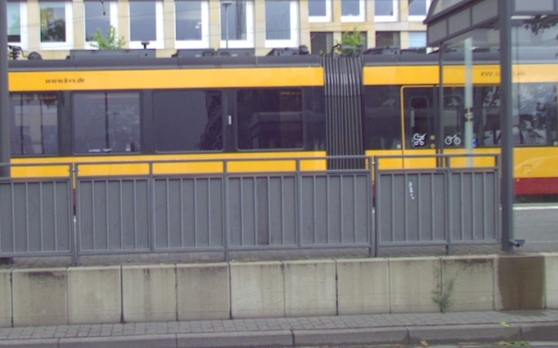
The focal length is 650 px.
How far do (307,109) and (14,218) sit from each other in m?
11.5

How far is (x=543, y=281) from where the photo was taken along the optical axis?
6506mm

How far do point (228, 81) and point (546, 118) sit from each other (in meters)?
7.07

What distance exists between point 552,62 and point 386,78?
3.83m

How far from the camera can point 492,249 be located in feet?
22.1

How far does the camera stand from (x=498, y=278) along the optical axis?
647 centimetres

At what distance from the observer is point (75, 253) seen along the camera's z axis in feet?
19.3

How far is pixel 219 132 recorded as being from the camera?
45.8 feet

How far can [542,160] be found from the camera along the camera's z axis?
15.3 metres

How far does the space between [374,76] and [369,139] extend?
133cm

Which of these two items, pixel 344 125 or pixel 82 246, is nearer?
pixel 82 246

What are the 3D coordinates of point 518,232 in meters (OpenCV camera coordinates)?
(2.25, 0.55, 6.68)

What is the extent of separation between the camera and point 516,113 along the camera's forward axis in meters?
6.63

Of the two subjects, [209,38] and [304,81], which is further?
[209,38]

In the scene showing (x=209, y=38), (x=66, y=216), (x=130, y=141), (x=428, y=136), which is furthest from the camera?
(x=209, y=38)

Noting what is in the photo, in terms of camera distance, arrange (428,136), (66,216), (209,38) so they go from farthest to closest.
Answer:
1. (209,38)
2. (428,136)
3. (66,216)

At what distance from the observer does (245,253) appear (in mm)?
6384

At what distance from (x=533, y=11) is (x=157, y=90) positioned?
28.2 feet

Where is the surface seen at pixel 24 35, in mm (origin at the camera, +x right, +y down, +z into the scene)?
(-15226, -8085, 37087)

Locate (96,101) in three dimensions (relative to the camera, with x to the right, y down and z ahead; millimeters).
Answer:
(-4539, -1743, 15715)

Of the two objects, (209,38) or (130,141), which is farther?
(209,38)

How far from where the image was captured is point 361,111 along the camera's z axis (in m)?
14.8

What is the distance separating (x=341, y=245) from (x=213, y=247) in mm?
1215
